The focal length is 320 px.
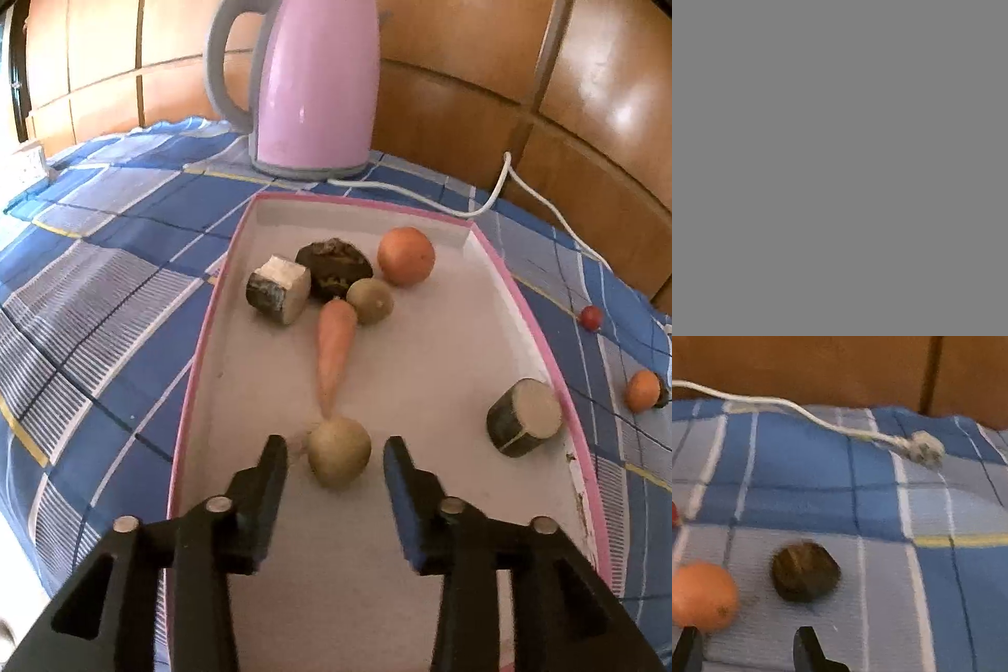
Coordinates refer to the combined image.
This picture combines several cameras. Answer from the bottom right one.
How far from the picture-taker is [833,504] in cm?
26.1

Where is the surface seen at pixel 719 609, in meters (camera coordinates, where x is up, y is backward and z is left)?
(-0.055, -0.150, 0.061)

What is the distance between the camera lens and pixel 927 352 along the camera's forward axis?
0.374 metres

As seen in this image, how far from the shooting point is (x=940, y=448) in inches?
12.46

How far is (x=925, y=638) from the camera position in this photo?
7.28 inches

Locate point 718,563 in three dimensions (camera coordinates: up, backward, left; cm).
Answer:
(-3.9, -20.2, 8.1)

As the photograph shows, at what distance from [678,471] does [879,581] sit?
201 mm

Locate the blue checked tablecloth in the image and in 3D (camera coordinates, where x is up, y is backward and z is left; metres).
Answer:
(936, 603), at (-0.064, -0.206, -0.069)

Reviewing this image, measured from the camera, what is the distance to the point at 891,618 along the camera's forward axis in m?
0.192

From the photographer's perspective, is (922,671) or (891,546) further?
(891,546)

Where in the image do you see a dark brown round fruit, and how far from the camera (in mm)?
(804, 570), 186 mm

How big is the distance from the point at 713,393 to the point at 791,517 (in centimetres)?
20.0

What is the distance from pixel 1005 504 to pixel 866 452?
0.529 feet

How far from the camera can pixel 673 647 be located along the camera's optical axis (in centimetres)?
15.1

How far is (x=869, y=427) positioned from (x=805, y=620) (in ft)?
0.804

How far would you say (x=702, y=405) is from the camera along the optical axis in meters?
0.342

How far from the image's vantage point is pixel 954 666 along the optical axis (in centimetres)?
17.3

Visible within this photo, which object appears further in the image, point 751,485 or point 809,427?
point 809,427

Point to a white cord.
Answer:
(756, 399)

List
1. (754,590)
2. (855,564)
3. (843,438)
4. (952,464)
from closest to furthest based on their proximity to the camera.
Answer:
(754,590), (855,564), (843,438), (952,464)
